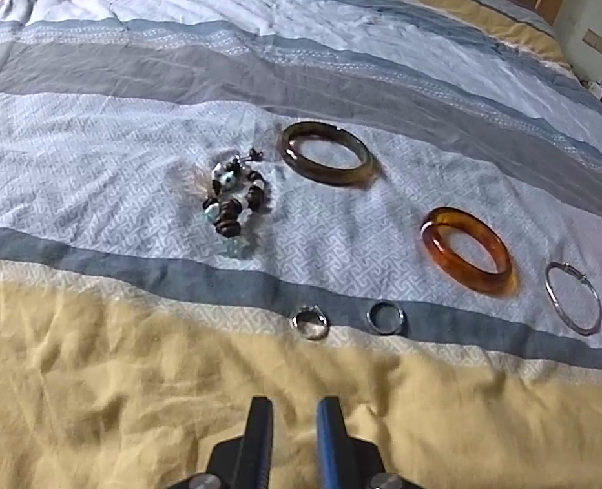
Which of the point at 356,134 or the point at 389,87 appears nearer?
the point at 356,134

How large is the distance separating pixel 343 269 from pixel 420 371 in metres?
0.074

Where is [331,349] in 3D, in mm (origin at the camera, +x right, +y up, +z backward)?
(15, -53, -195)

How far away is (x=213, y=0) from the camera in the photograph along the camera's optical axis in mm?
612

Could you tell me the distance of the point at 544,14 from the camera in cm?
134.3

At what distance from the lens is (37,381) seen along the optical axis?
5.83 inches

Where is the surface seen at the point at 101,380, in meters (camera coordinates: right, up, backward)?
(-0.091, -0.059, -0.157)

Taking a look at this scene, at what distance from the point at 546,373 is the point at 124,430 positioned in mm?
246

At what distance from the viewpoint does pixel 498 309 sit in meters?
0.236

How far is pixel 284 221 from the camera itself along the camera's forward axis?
0.810 ft

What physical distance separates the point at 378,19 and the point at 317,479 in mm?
823

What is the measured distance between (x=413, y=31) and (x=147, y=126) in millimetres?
667

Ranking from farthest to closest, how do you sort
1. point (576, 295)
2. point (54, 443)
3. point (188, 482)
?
1. point (576, 295)
2. point (54, 443)
3. point (188, 482)

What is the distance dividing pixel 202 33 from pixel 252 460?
0.534 meters

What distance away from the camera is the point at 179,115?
0.313 meters

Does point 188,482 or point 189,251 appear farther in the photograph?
point 189,251

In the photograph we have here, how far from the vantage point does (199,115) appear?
0.318 meters

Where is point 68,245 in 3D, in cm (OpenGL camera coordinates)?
(-13.5, 0.4, -20.4)

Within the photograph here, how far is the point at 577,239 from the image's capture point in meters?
0.325

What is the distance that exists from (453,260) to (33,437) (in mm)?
257

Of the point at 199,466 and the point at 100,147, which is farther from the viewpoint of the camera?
the point at 100,147

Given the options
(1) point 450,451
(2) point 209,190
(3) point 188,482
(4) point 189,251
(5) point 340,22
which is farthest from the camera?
(5) point 340,22

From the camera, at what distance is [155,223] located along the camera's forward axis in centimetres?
22.6
